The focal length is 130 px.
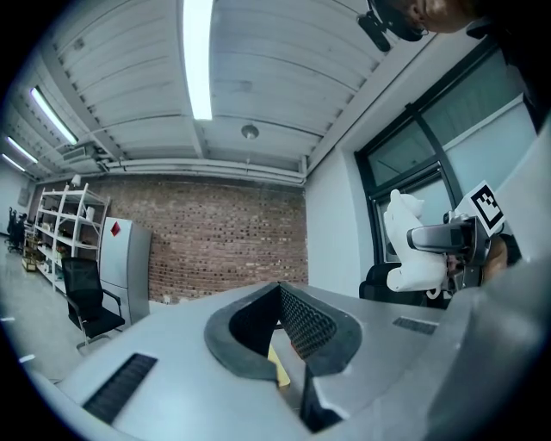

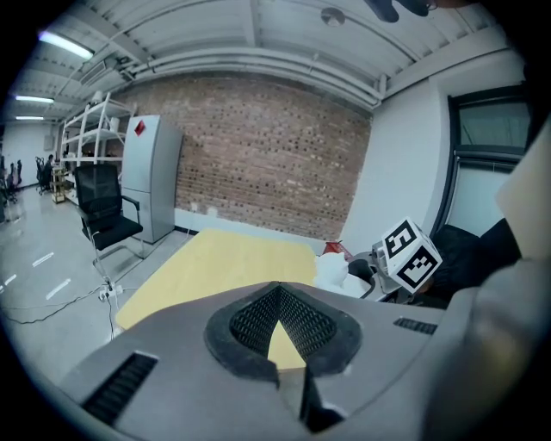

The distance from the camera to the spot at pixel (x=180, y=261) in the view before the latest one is 5.3 ft.
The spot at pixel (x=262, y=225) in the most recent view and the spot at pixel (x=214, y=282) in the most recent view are 4.9 ft apart.
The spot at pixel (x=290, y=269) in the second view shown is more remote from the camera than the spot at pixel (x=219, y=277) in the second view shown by 0.4 ft.
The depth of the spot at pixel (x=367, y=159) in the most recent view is 5.1 ft.
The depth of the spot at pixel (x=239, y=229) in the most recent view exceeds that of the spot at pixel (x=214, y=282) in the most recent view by 4.8 ft.
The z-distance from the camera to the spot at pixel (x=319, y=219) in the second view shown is 6.1 ft.
